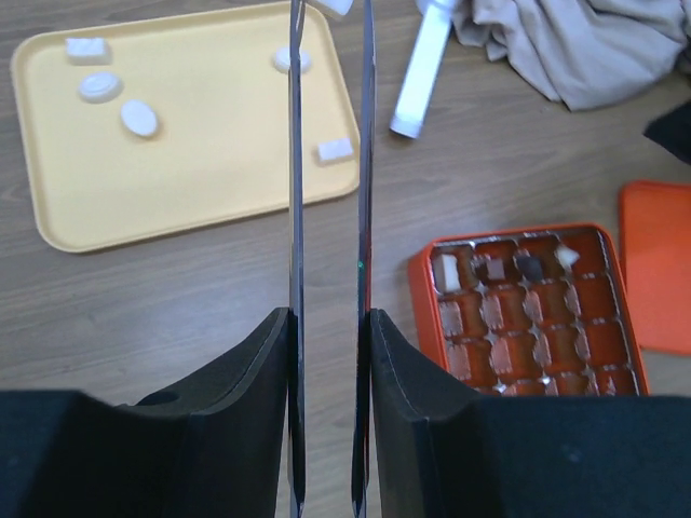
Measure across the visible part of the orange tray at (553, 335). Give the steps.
Actual span ≈ 19.2 cm
Edges: (417, 327), (626, 307)
Span in the image = √((626 − 417)² + (327 − 307)²) = 210 px
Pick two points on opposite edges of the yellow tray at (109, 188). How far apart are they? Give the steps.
Actual span ≈ 24.5 cm
Edges: (25, 147), (287, 112)
Span in the image = √((287 − 25)² + (147 − 112)²) = 264 px
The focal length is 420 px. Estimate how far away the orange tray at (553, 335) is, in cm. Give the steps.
Distance from the camera = focal length × actual span / span in the image = 420 × 19.2 / 210 = 38.4 cm
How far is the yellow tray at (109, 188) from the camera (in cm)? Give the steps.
Distance from the camera = focal length × actual span / span in the image = 420 × 24.5 / 264 = 39.0 cm
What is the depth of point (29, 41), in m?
0.407
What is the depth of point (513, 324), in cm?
40.6
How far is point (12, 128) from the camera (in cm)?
39.7
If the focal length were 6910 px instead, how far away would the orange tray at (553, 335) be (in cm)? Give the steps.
Distance from the camera = focal length × actual span / span in the image = 6910 × 19.2 / 210 = 631.8 cm
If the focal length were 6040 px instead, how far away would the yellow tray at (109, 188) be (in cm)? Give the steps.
Distance from the camera = focal length × actual span / span in the image = 6040 × 24.5 / 264 = 560.5 cm
